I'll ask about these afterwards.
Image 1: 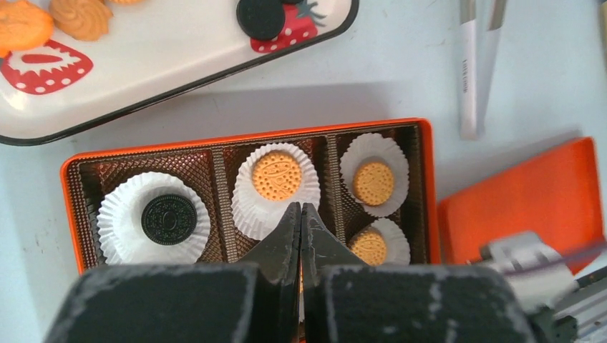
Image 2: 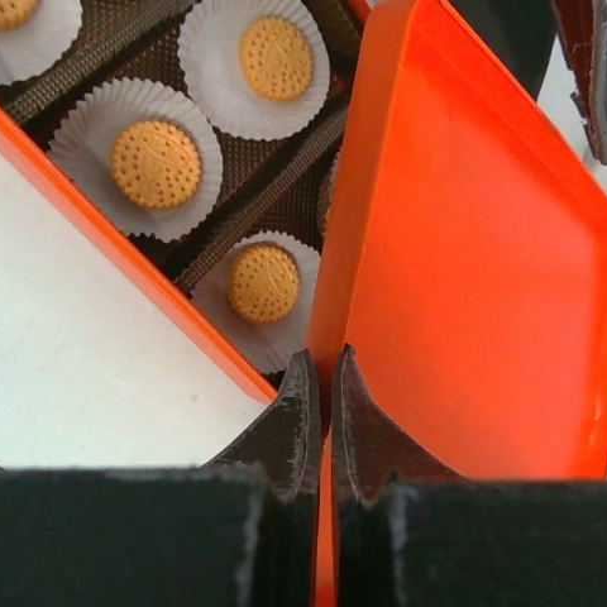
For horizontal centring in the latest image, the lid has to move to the left.
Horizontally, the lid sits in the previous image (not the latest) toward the right.
